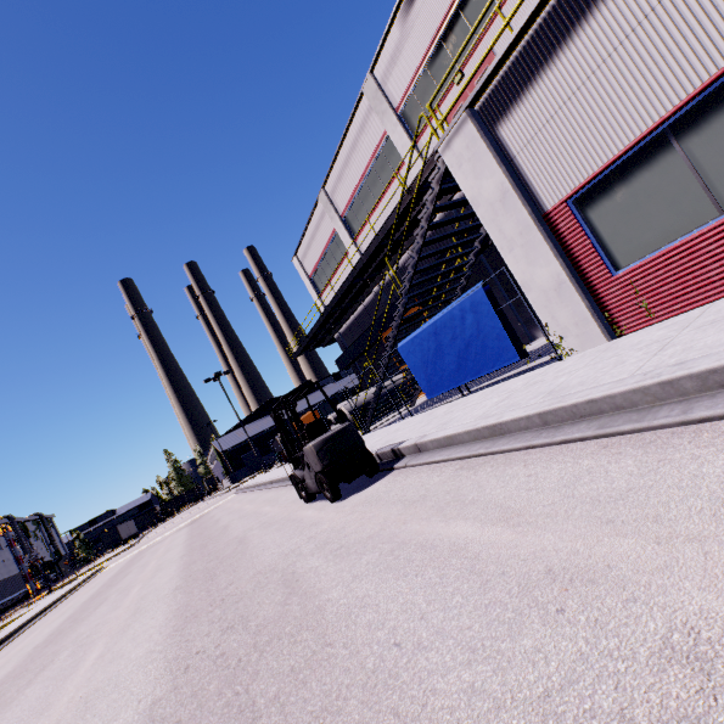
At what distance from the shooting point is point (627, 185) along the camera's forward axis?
595cm

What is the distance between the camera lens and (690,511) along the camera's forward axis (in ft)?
6.56

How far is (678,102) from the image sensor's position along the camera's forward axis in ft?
16.6

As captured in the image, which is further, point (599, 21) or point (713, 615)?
point (599, 21)

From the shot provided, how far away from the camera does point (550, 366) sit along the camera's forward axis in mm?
7089

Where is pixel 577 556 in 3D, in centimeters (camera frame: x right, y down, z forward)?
(120, 109, 214)

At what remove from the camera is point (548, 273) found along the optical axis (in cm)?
713

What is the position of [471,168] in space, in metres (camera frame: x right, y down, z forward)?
(2.12, -3.73, 7.57)

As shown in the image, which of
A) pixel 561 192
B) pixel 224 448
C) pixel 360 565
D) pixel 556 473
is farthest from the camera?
pixel 224 448

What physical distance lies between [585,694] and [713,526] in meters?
1.05

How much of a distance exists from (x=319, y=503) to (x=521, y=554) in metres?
6.10

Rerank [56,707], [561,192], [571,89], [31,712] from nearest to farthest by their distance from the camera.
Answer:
[56,707] → [31,712] → [571,89] → [561,192]

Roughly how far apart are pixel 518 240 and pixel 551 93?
7.47ft

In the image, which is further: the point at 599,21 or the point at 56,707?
the point at 599,21

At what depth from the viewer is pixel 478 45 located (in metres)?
14.6

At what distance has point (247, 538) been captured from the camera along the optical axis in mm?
8548

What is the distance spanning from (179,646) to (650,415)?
205 inches

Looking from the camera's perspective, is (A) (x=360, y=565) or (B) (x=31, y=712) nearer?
(A) (x=360, y=565)

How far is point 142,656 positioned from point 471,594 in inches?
175

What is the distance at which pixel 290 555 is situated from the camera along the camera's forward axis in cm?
534

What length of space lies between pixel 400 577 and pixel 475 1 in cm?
1892

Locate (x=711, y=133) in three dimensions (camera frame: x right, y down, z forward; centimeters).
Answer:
(450, -294, 501)

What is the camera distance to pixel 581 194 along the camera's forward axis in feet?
21.2
